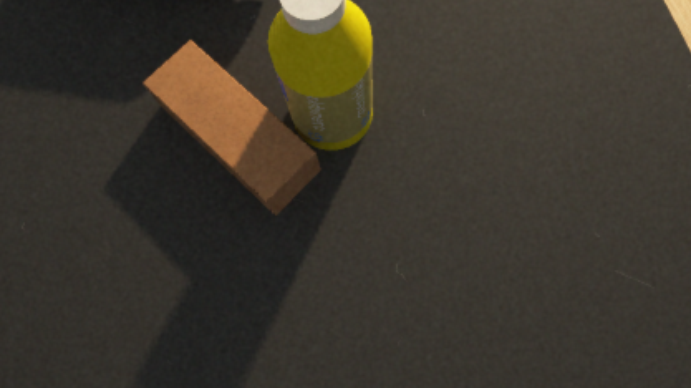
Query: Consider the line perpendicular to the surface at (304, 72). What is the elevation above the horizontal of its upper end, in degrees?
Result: Roughly 25°.
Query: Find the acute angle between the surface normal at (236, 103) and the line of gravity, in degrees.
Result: Roughly 0°.
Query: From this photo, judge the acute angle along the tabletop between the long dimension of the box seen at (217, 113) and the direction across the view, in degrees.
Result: Roughly 43°.
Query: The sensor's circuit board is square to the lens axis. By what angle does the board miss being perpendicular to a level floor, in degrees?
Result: Roughly 75°.
